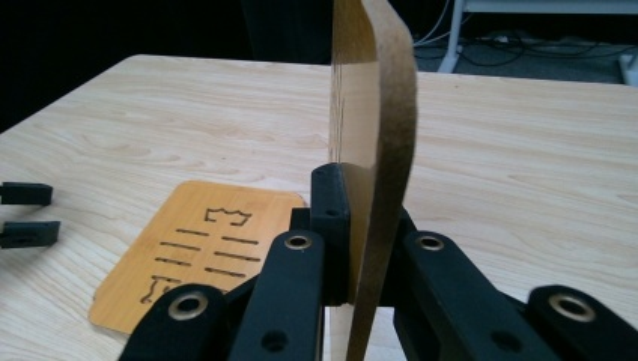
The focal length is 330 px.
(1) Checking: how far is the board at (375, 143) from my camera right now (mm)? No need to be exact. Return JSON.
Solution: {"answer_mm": 49}
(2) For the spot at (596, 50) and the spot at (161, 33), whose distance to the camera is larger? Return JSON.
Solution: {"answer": "spot at (596, 50)"}
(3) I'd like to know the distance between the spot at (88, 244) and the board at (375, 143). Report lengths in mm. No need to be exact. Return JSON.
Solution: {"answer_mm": 346}
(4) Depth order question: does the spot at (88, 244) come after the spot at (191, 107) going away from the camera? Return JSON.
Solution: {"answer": false}
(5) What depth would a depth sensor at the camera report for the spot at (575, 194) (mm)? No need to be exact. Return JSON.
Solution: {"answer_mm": 260}
